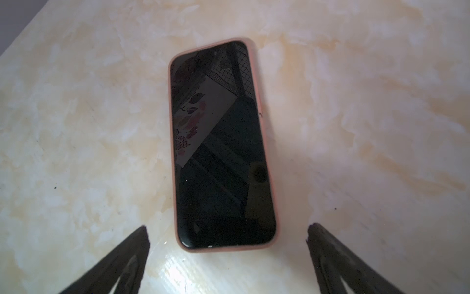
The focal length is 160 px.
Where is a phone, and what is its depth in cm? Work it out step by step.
Pixel: (222, 187)
Opposite edges: (208, 45), (228, 249)
Apparent size = sqrt((228 - 208)^2 + (249 - 45)^2) = 205 px
True size: about 15.1 cm
Distance = focal length * true size / apparent size = 160 * 15.1 / 205 = 11.8 cm
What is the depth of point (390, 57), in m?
0.124
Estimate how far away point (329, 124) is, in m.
0.122
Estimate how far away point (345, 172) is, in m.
0.114
